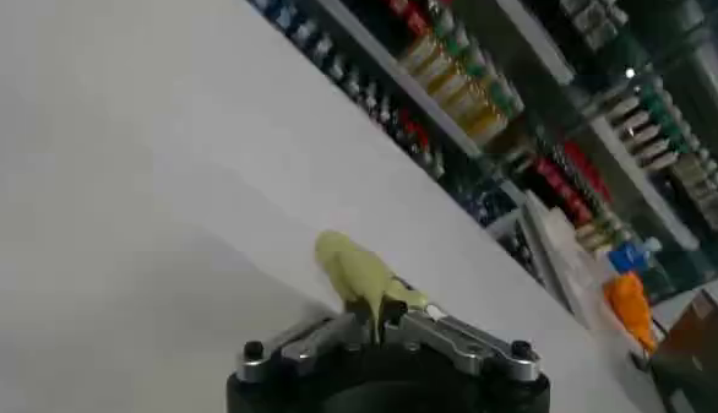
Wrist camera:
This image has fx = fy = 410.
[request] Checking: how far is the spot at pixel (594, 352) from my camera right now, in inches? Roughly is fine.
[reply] 31 in.
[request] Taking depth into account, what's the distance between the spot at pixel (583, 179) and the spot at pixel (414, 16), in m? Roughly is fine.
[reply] 0.85 m.
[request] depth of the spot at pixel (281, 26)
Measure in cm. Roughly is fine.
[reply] 118 cm.
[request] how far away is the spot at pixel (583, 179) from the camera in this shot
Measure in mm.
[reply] 1478 mm.
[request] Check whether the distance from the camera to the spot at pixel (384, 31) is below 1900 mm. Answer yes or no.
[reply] Yes.
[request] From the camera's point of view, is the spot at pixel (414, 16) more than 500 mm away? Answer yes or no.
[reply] Yes.
